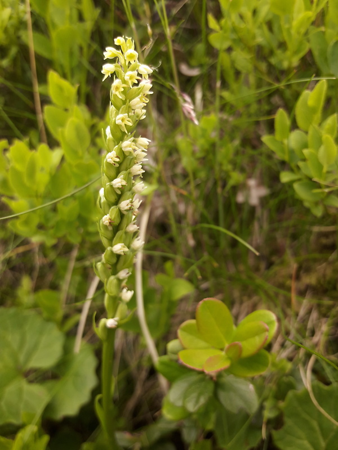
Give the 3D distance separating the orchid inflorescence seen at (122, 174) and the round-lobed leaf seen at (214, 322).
6 cm.

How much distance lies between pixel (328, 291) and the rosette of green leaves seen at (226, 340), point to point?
8 cm.

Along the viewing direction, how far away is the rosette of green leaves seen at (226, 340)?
18 cm.

